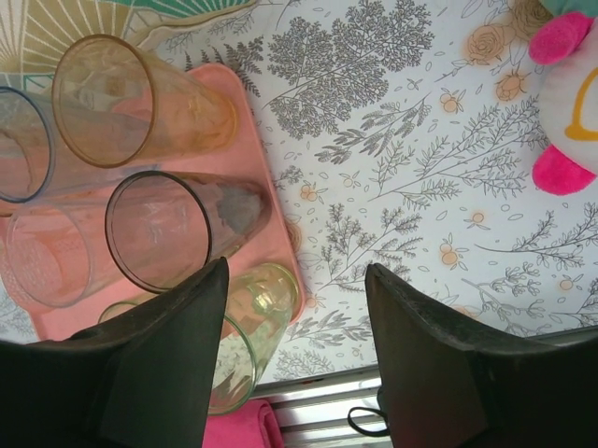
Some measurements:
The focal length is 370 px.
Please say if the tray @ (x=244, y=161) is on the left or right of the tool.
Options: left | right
left
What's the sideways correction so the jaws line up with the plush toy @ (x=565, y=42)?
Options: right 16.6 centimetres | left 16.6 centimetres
right 16.6 centimetres
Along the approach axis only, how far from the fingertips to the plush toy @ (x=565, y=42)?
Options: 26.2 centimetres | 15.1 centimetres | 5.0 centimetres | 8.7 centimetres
15.1 centimetres
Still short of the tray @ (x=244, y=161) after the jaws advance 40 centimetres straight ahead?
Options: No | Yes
No
